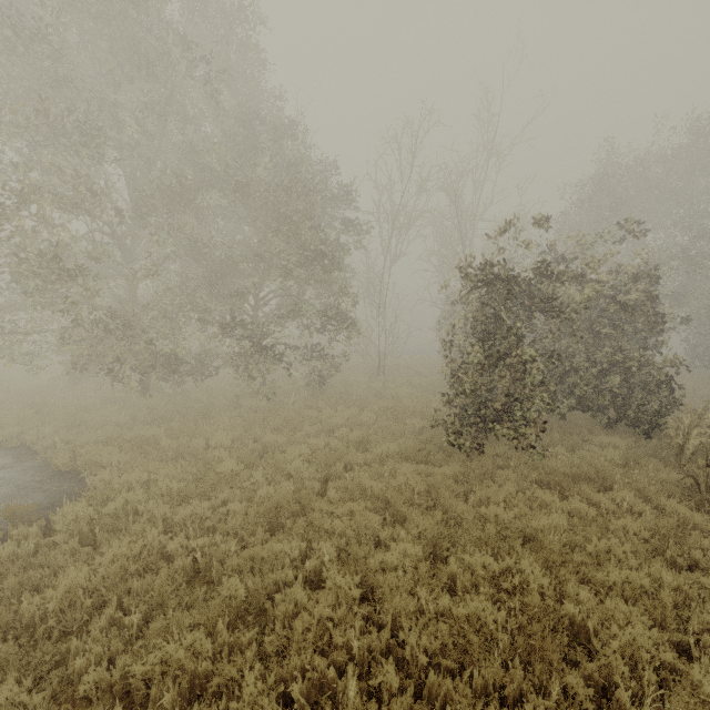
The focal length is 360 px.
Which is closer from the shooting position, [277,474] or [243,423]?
[277,474]

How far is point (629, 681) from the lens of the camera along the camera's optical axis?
11.8ft

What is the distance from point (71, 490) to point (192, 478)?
8.77 ft

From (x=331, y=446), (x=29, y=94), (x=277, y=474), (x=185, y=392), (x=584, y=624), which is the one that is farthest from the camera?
(x=185, y=392)

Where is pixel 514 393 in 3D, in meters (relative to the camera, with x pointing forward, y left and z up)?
(9.00, -4.04, -0.97)

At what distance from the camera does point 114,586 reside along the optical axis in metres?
4.61

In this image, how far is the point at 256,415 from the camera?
471 inches

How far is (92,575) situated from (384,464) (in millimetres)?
6167

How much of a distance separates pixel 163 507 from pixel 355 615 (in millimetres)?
3725

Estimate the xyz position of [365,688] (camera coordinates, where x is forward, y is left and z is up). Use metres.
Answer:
(3.55, -0.11, -3.33)

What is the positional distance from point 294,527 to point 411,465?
3.60m

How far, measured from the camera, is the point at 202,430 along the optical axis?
1069cm

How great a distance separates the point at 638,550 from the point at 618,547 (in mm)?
715

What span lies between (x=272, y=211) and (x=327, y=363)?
21.4ft

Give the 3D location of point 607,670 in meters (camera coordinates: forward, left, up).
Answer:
(3.72, -2.64, -3.30)

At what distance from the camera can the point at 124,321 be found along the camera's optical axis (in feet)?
38.3

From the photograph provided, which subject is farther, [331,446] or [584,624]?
[331,446]

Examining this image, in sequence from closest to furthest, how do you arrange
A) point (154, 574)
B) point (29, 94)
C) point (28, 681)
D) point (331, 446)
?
point (28, 681) < point (154, 574) < point (331, 446) < point (29, 94)

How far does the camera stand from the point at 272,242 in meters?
14.3

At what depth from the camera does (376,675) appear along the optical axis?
3744 millimetres

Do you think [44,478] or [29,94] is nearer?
[44,478]

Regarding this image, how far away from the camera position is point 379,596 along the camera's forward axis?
439 cm

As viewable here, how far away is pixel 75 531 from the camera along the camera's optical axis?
5.99m
